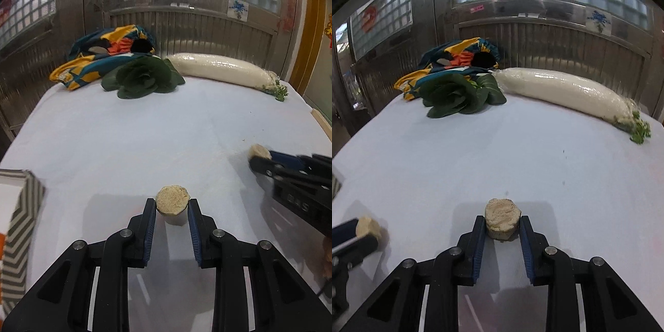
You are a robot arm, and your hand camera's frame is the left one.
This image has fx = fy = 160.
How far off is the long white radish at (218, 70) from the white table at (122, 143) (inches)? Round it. Around 12 in, point to point.
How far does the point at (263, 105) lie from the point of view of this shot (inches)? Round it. It's about 11 in away.
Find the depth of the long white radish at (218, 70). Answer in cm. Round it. 32 cm, roughly.
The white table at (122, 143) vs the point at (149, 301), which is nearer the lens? The point at (149, 301) is closest.
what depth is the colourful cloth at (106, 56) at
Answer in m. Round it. Roughly 0.32 m from the viewpoint.
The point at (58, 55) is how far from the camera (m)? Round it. Estimated at 0.40 m.
